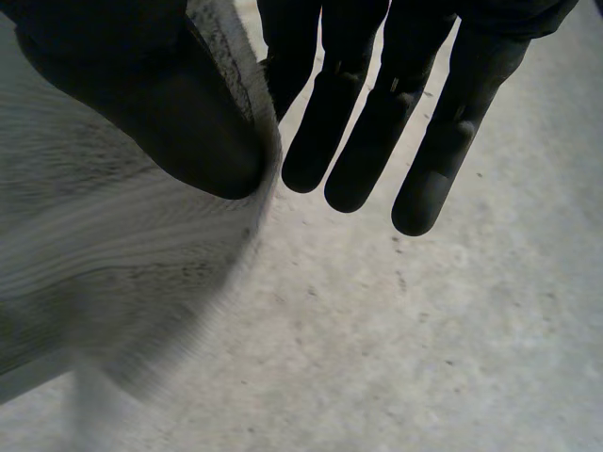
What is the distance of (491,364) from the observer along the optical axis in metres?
0.689

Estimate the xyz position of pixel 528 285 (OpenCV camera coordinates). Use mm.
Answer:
(466, 128, 746)

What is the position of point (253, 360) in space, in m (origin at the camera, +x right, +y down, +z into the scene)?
(-0.065, 0.203, 0.548)

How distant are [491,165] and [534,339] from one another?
1.179 ft

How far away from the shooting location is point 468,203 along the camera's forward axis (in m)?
0.721

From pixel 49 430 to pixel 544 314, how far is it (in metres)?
0.865

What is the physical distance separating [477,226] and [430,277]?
152mm

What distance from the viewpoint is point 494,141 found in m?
0.764

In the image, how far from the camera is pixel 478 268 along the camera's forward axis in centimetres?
70.8

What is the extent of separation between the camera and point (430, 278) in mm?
669

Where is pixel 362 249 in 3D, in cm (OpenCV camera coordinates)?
(10.9, 4.4, 63.1)

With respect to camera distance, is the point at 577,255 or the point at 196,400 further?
the point at 577,255

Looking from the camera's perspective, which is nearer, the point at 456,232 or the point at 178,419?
the point at 178,419

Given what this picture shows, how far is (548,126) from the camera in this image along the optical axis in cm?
82.5

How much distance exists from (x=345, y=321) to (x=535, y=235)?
0.472m

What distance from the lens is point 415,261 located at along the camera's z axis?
0.663 m

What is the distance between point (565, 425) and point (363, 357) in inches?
18.88

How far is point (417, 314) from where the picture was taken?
65.0 centimetres

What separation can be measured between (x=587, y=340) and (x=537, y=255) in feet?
0.717

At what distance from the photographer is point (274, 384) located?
0.554 meters
